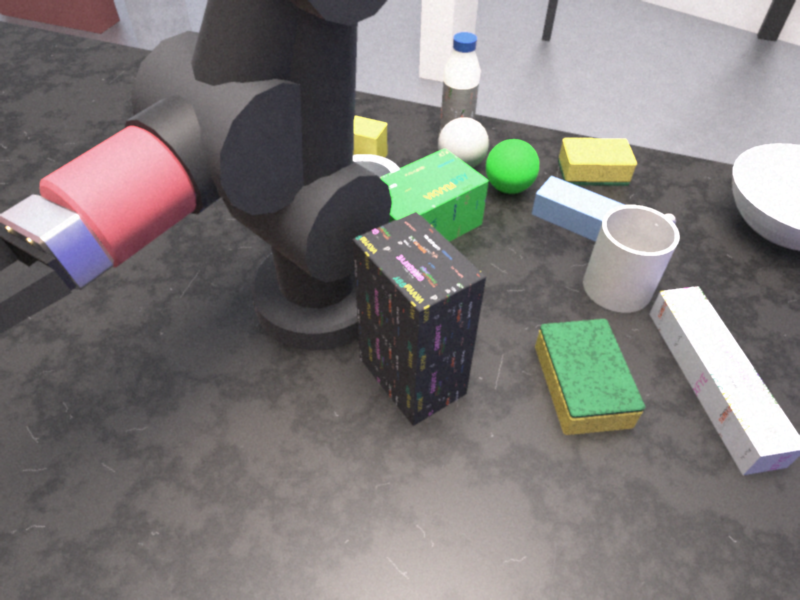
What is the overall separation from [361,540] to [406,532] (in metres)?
0.037

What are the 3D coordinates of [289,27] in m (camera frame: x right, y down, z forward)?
(-0.075, -0.185, 0.419)

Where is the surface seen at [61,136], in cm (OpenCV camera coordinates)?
(-48.0, -23.2, 87.6)

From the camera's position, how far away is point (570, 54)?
118.39 inches

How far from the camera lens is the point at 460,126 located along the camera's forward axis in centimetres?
78.9

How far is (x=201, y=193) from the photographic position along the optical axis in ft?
1.475

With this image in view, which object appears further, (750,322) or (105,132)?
(105,132)

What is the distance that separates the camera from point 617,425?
56.6 centimetres

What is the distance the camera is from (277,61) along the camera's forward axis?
432 millimetres

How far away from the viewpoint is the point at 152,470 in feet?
1.779

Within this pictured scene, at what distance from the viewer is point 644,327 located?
0.657 m

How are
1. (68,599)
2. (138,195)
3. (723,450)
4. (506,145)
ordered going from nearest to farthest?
(138,195)
(68,599)
(723,450)
(506,145)

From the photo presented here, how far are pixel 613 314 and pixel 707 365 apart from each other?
116 millimetres

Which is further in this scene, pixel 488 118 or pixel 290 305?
pixel 488 118

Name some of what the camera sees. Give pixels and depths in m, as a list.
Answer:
- bottle (460,80): 0.802 m
- box (416,314): 0.457 m

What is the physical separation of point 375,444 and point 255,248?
0.969 feet

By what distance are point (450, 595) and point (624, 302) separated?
0.352 meters

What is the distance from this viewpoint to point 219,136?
16.91 inches
